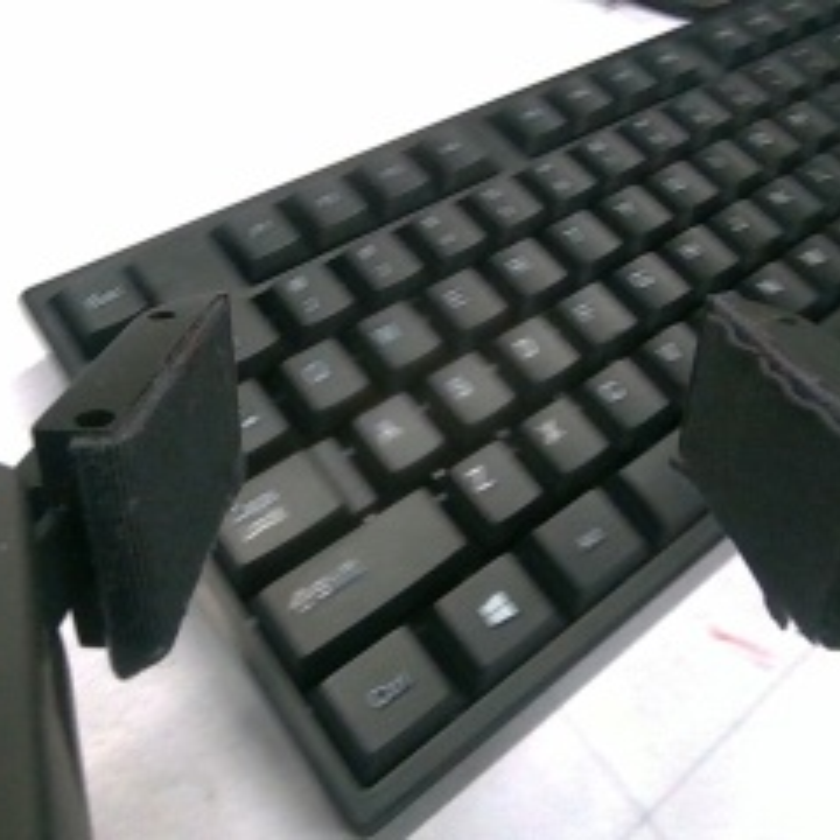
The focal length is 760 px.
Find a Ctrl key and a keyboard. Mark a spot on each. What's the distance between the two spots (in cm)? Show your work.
Ctrl key: pixel (383, 701), depth ≈ 12.4 cm
Keyboard: pixel (838, 159), depth ≈ 22.1 cm
Offset in the image plane ≈ 17.9 cm
Depth offset = 22.1 − 12.4 = 9.7 cm
Straight-line distance = √(offset in the image plane² + depth offset²) = √(17.9² + 9.7²) = 20.4 cm
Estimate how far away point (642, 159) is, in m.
0.20
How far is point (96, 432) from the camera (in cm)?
7.4
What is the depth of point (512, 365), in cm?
16.3
